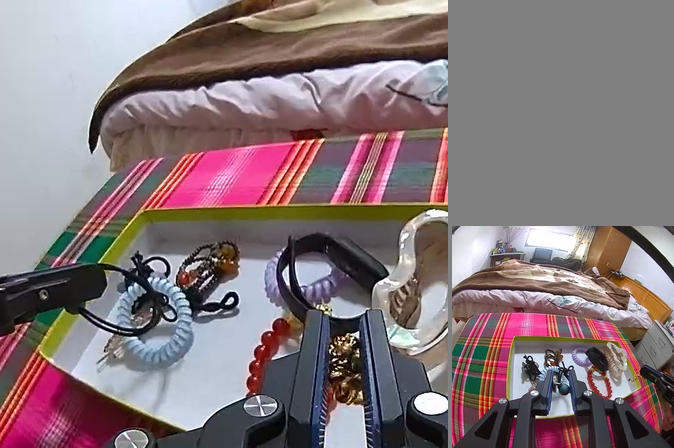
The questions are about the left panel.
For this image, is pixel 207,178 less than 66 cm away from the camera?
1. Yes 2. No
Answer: 1
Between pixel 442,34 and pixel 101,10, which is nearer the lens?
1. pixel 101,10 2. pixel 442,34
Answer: 2
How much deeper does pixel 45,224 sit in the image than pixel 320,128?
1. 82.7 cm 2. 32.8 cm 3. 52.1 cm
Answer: 1
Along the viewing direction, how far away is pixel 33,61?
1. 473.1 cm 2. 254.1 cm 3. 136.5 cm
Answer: 3
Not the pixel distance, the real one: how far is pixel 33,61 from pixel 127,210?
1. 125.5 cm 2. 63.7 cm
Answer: 1
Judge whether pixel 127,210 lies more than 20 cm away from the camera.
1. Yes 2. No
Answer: 1
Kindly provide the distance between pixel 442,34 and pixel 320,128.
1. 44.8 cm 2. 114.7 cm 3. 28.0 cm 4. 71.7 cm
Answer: 3
